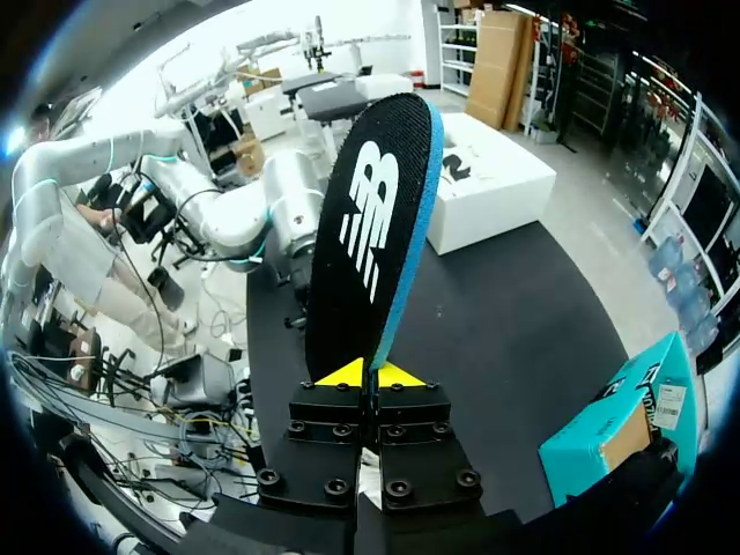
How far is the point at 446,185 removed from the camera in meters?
0.578

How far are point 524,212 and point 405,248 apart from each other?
0.503 meters

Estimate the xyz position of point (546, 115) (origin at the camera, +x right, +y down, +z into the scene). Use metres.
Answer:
(2.347, -2.119, 2.144)

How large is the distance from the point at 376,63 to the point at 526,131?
9.044ft

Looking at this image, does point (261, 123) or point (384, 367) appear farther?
point (261, 123)

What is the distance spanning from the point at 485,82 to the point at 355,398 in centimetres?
367.5

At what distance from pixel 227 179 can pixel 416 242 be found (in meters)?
2.454

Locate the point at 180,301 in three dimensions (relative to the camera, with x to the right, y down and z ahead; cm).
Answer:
(-147.4, 22.1, 146.4)

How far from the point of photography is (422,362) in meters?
0.359

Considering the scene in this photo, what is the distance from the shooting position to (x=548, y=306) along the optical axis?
374 millimetres

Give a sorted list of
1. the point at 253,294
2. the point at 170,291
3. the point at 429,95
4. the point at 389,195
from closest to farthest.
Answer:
the point at 389,195 < the point at 253,294 < the point at 170,291 < the point at 429,95

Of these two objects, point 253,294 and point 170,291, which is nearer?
point 253,294

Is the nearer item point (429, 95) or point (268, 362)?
point (268, 362)

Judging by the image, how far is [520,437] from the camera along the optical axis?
0.850 ft

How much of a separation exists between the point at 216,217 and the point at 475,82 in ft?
12.063

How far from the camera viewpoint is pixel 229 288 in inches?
58.44

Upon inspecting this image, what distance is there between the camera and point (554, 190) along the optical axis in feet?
5.725

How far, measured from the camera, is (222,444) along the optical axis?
747mm

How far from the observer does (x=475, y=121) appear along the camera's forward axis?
0.559 m

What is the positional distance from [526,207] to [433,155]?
490 mm

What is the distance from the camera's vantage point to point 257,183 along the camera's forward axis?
372 mm

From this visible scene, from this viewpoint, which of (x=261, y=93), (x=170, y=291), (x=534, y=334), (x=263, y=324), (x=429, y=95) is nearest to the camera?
(x=534, y=334)

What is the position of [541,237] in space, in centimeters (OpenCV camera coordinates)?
(39.5, -8.1, 46.8)
